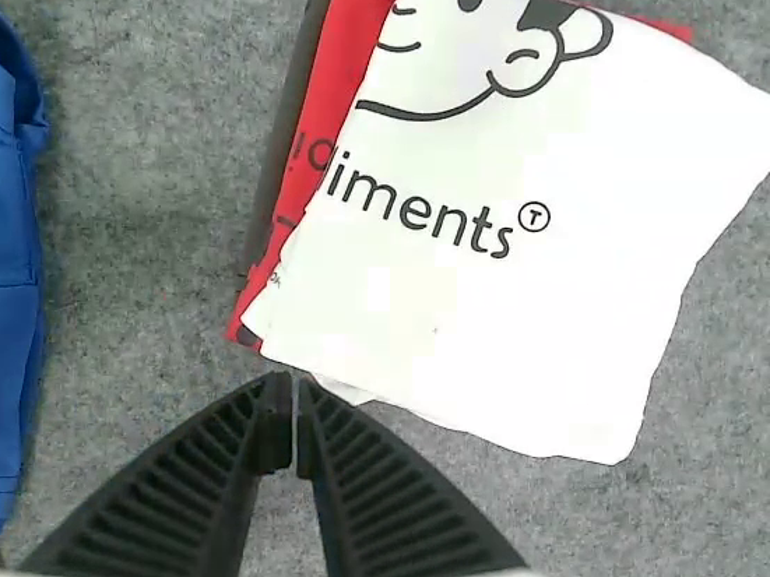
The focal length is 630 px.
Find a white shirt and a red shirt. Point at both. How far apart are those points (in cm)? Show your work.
White shirt: pixel (533, 234), depth ≈ 23.7 cm
Red shirt: pixel (326, 122), depth ≈ 24.8 cm
Offset across the image ≈ 9.0 cm
Depth offset = 24.8 − 23.7 = 1.1 cm
Distance = √(offset across the image² + depth offset²) = √(9.0² + 1.1²) = 9.1 cm
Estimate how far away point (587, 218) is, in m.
0.23
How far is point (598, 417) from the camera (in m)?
0.23
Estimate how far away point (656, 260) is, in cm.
23.3
